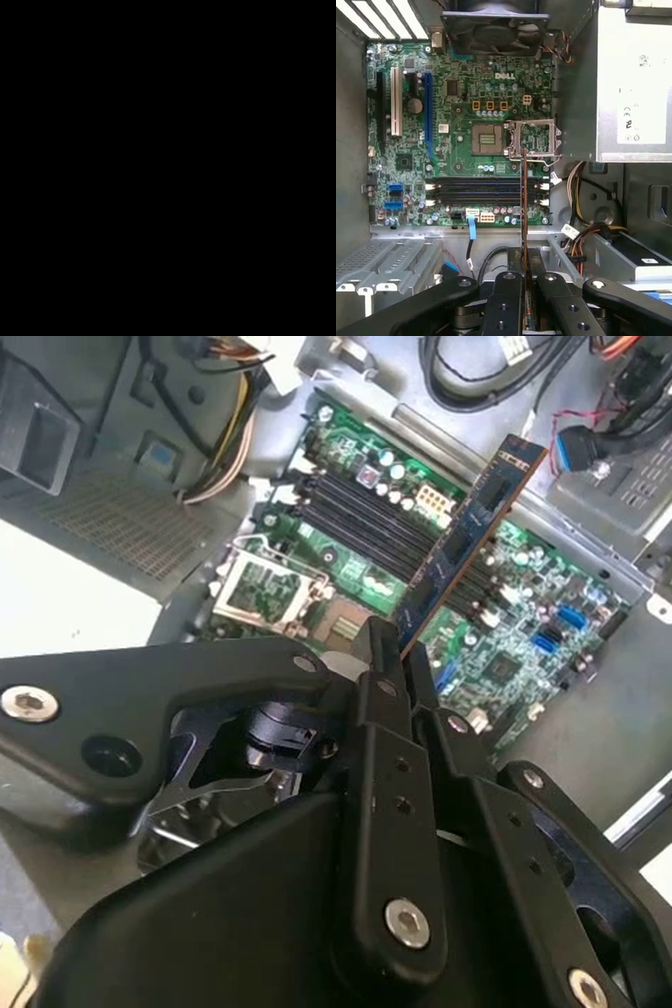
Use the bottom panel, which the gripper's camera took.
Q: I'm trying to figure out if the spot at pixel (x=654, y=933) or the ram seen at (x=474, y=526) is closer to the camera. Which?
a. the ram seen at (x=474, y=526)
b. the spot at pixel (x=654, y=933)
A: b.
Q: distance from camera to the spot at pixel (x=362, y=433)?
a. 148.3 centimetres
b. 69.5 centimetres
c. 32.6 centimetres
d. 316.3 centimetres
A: c.
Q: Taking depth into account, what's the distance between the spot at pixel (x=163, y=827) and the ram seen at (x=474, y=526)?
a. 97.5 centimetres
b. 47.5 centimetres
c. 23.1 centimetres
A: c.
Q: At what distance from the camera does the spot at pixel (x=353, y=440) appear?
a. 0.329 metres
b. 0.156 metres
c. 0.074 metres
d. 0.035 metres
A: a.
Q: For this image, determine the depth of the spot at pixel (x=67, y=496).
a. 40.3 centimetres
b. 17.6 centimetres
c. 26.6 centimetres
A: c.
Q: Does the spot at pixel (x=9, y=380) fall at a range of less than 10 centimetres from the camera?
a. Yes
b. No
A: b.
